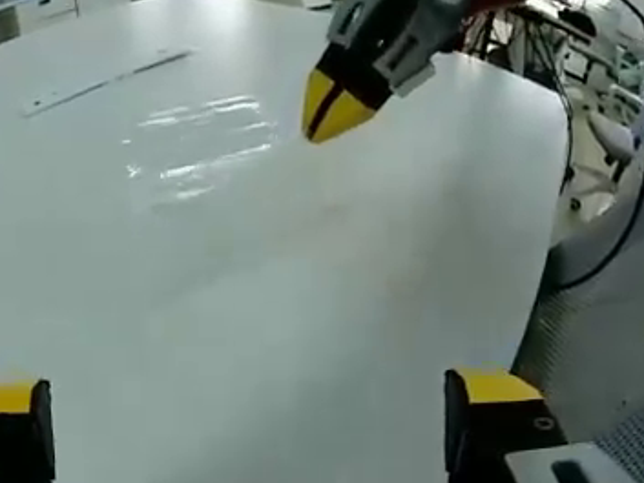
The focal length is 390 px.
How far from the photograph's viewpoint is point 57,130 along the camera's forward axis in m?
0.355

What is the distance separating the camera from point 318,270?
0.870 feet

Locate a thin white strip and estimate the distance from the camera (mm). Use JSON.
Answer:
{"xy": [106, 84], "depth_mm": 453}

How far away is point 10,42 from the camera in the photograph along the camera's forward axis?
644mm

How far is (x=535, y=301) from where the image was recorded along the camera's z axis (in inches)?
10.92

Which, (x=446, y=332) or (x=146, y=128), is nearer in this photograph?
(x=446, y=332)

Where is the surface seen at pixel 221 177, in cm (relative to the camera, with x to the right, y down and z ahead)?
(-8.7, -5.6, 32.5)

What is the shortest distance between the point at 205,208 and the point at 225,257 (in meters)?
0.055

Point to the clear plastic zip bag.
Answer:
(197, 135)

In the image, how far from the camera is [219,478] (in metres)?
0.160

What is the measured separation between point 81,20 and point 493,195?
3.459 feet

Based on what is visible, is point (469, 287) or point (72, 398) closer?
point (72, 398)

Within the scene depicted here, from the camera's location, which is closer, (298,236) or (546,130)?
(298,236)

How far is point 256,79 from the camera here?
0.491 meters

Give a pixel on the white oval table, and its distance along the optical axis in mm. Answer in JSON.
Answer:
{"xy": [15, 254], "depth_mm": 228}

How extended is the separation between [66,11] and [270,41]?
2.208m

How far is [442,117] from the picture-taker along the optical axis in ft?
1.533

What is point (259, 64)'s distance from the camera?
535mm

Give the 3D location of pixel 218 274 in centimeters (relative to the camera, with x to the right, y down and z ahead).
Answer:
(-6.9, 2.3, 25.1)

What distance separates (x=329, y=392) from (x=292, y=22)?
78.1 cm
